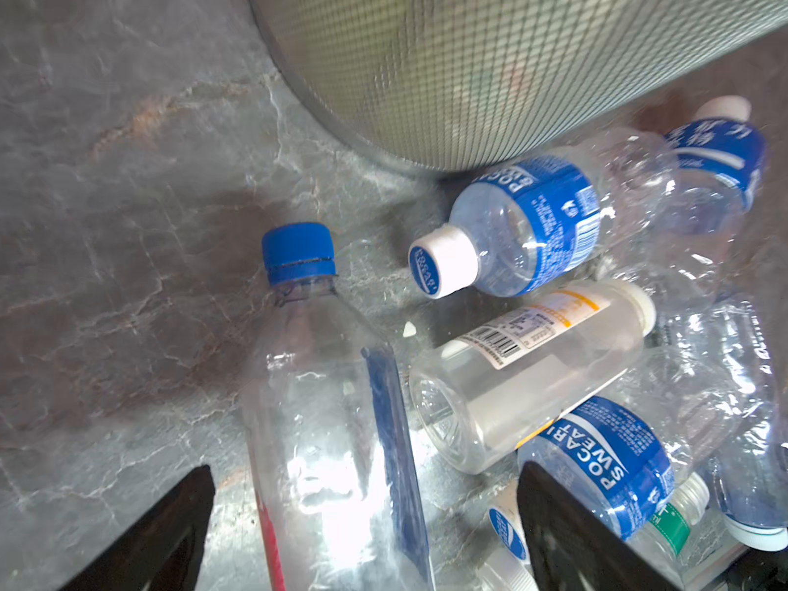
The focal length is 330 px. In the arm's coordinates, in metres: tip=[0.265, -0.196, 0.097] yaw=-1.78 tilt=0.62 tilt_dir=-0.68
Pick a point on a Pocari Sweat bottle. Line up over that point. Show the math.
Pocari Sweat bottle: pixel (571, 200)
Where the gripper would land: (337, 448)
Gap right in the picture ≈ 0.113 m
Gap up in the picture ≈ 0.098 m
Picture right, in the arm's axes = (cos(yaw), sin(yaw)) = (cos(-1.78), sin(-1.78)) = (-0.208, -0.978)
Picture up, in the arm's axes = (-sin(yaw), cos(yaw)) = (0.978, -0.208)
Move = gap right * picture right + gap up * picture up = 0.113 * (-0.208, -0.978) + 0.098 * (0.978, -0.208) = (0.072, -0.131) m
New position = tip + move = (0.265, -0.196) + (0.072, -0.131) = (0.337, -0.327) m
Length of the move = sqrt(0.072^2 + (-0.131)^2) = 0.149 m
Lined up before moving (within 0.02 m)? 0.149 >= 0.02, so no
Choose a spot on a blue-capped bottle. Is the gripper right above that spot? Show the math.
Blue-capped bottle: pixel (360, 511)
Where the gripper would land: (337, 448)
Gap right in the picture ≈ 0.009 m
Gap up in the picture ≈ -0.022 m
Picture right, in the arm's axes = (cos(yaw), sin(yaw)) = (cos(-1.78), sin(-1.78)) = (-0.208, -0.978)
Picture up, in the arm's axes = (-sin(yaw), cos(yaw)) = (0.978, -0.208)
Move = gap right * picture right + gap up * picture up = 0.009 * (-0.208, -0.978) + (-0.022) * (0.978, -0.208) = (-0.023, -0.004) m
New position = tip + move = (0.265, -0.196) + (-0.023, -0.004) = (0.242, -0.200) m
Length of the move = sqrt((-0.023)^2 + (-0.004)^2) = 0.023 m
Lined up (within 0.02 m)? 0.023 >= 0.02, so no
